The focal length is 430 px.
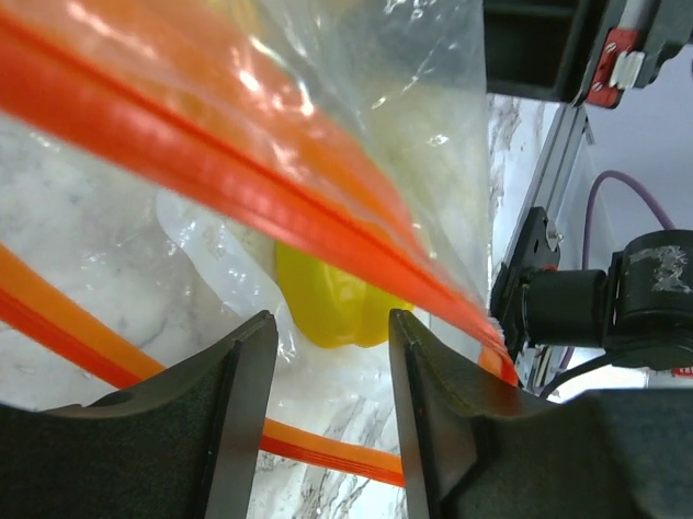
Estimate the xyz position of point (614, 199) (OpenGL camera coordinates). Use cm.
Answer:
(36.7, 8.2, -57.9)

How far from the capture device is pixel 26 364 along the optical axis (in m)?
0.122

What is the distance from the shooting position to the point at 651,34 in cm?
11.2

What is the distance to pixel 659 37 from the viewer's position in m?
0.112

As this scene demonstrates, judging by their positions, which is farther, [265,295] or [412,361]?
[265,295]

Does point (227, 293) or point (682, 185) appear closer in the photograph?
point (227, 293)

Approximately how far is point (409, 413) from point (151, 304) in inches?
3.76

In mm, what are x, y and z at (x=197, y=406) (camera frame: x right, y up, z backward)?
(-26, -25, -74)

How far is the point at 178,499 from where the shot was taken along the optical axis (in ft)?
0.220

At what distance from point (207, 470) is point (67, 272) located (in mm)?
86

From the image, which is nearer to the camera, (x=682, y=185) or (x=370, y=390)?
(x=370, y=390)

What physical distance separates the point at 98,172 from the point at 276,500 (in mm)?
146

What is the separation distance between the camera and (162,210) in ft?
0.500

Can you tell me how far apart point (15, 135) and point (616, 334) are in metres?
0.334

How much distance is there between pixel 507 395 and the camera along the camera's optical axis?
2.89 inches

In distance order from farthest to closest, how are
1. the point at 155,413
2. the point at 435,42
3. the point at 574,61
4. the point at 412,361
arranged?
the point at 435,42 → the point at 574,61 → the point at 412,361 → the point at 155,413

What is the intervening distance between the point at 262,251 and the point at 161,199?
0.045 meters

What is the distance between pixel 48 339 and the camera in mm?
121

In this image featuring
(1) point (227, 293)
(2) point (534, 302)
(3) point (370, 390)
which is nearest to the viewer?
(1) point (227, 293)

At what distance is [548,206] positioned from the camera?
0.434 metres

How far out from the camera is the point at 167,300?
15.2 cm

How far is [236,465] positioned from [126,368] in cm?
5.9

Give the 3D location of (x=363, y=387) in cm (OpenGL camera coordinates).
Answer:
(0.9, -6.7, -22.4)
